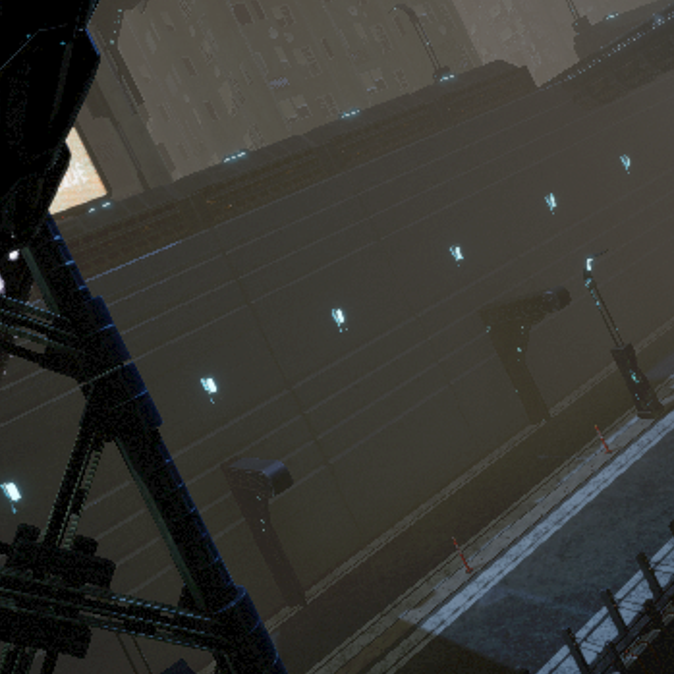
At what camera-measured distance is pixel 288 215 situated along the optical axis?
71.3 ft

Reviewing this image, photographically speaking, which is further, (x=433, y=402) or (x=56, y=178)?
(x=433, y=402)

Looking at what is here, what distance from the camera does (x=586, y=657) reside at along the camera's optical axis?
43.3 feet

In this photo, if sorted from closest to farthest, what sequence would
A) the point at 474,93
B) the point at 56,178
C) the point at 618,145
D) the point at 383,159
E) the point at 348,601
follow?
the point at 56,178, the point at 348,601, the point at 383,159, the point at 474,93, the point at 618,145

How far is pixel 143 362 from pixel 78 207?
231 inches

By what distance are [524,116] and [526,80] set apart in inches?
88.9

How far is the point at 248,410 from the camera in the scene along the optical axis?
20.3m

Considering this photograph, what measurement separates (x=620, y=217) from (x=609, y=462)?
14425mm

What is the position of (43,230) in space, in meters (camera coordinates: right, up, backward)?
(-2.62, 0.95, -5.12)

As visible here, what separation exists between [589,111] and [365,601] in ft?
80.6

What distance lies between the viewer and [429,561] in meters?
19.0

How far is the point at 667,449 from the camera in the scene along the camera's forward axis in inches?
781

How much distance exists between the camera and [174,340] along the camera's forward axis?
746 inches

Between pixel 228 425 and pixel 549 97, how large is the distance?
2111cm

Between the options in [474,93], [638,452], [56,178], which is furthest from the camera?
[474,93]

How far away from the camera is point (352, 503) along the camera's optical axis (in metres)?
21.6

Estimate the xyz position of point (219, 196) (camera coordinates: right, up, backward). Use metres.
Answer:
(-4.17, 4.91, -20.98)

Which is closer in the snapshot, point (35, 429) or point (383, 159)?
point (35, 429)

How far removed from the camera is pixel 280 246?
70.2ft

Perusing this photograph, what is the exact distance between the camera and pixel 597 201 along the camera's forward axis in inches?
1194

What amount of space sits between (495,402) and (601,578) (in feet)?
34.7

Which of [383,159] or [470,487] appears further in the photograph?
[383,159]

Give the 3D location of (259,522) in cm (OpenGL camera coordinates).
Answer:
(-247, -567, -1892)
